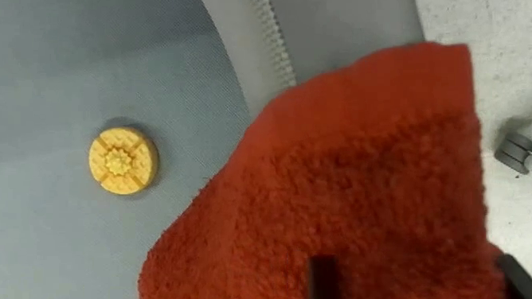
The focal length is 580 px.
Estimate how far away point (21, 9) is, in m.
0.608
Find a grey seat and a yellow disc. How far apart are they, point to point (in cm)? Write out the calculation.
Grey seat: at (88, 40), depth ≈ 60.6 cm
Yellow disc: at (124, 153), depth ≈ 61.3 cm
Difference in the image plane ≈ 12.2 cm
Depth difference = 61.3 − 60.6 = 0.7 cm
Straight-line distance = √(difference in the image plane² + depth difference²) = √(12.2² + 0.7²) = 12.2 cm
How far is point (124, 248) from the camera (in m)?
0.653
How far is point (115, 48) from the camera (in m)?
0.605
